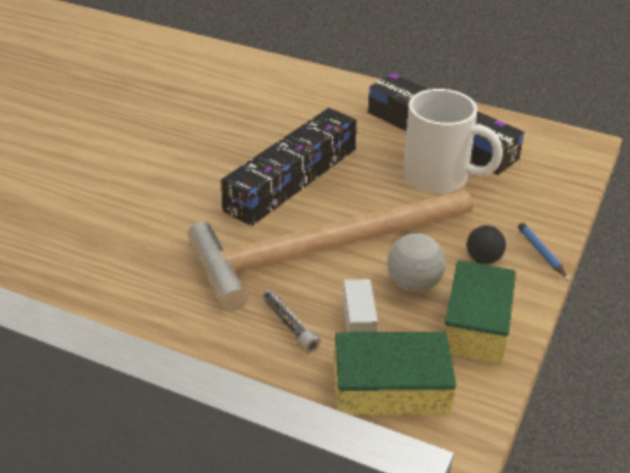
1. Please determine how far apart point (290, 89) and the ball at (416, 262) are. Measure in centimetres.
41.5 centimeters
2. closest to cam between the mug at (444, 143) and point (372, 381)?
point (372, 381)
3. what depth is the hammer at (309, 241) at
Measure in centimetres.
95.7 centimeters
4. Is the ball at (416, 262) less than 40 centimeters out from the lens?
no
